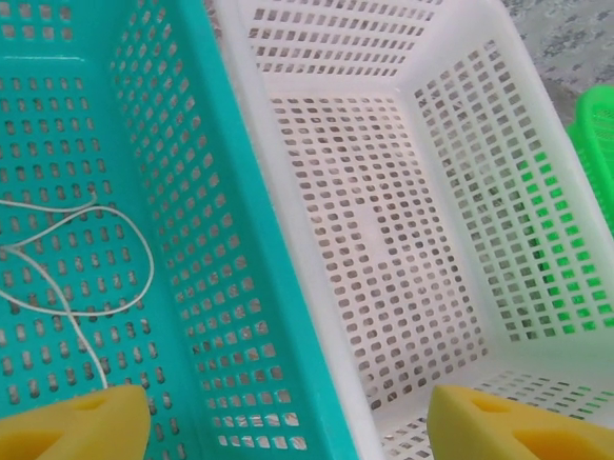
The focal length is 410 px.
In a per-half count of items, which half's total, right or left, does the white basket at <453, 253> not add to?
left
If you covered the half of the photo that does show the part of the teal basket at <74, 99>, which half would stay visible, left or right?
right
